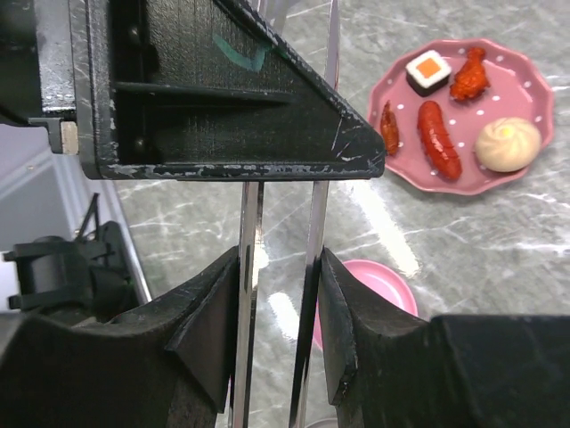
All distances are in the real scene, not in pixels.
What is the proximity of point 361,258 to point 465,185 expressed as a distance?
140 millimetres

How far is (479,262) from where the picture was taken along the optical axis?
36.9 centimetres

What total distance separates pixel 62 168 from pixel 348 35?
490mm

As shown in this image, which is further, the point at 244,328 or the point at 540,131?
the point at 540,131

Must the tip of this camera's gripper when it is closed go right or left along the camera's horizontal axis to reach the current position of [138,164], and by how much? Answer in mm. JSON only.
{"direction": "left", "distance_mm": 37}

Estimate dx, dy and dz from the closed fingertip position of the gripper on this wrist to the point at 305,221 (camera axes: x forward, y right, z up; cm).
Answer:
(28.4, 2.3, 0.7)

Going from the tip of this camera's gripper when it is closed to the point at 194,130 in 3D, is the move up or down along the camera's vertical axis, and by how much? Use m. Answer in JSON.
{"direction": "up", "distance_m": 0.043}

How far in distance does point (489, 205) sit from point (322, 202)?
32.7 cm

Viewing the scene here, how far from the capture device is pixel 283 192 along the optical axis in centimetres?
45.1

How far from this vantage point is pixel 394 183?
1.362ft

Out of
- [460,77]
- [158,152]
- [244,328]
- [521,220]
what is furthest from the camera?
[460,77]

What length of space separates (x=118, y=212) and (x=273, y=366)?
0.313 meters

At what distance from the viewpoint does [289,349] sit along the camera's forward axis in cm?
40.0

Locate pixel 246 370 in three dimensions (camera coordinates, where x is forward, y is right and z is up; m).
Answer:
(0.131, -0.017, -0.059)

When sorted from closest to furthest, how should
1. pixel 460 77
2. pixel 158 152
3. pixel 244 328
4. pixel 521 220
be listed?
pixel 158 152 < pixel 244 328 < pixel 521 220 < pixel 460 77

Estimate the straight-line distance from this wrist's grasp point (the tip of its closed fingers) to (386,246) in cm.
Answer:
27.5

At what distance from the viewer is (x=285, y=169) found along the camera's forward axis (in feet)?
0.355

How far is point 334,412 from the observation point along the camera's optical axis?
8.8cm

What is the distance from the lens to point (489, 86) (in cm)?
38.9

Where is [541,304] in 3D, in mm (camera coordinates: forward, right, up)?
(345, 248, -92)

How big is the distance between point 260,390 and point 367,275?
7.05 inches

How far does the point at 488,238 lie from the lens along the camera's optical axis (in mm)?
373

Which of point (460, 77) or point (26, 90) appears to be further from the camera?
point (460, 77)

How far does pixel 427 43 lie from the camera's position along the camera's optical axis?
45.0 centimetres

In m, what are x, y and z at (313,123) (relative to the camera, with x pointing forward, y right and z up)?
(0.109, 0.007, 0.028)

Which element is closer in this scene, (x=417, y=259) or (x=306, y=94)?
(x=306, y=94)
